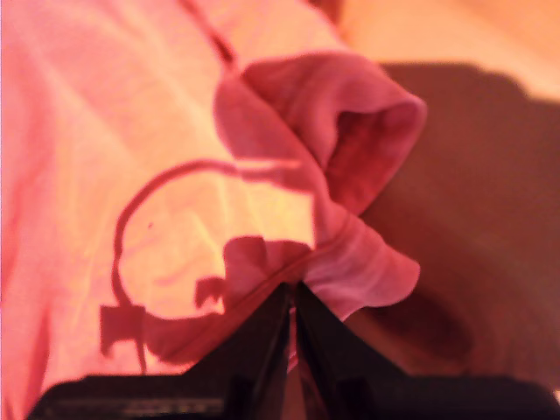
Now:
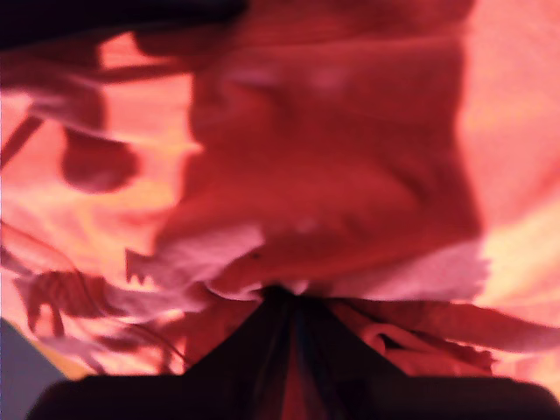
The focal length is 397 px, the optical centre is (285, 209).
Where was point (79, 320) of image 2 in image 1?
out of view
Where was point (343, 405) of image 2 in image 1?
on the gripper
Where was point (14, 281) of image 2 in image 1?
out of view
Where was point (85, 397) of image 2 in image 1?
on the gripper
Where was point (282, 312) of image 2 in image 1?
on the gripper
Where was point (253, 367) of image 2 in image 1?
on the gripper
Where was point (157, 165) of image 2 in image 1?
out of view
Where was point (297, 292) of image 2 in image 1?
moved
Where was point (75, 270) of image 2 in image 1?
out of view
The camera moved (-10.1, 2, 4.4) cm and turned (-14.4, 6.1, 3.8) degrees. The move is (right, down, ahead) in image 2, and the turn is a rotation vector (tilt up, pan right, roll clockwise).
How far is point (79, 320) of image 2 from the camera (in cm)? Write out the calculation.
Match in image 1: out of view, so can't triangulate
Depth ≈ 13.5 cm
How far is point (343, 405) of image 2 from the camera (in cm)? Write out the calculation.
Match in image 1: it moves with the camera, so can't triangulate
Depth ≈ 6.9 cm
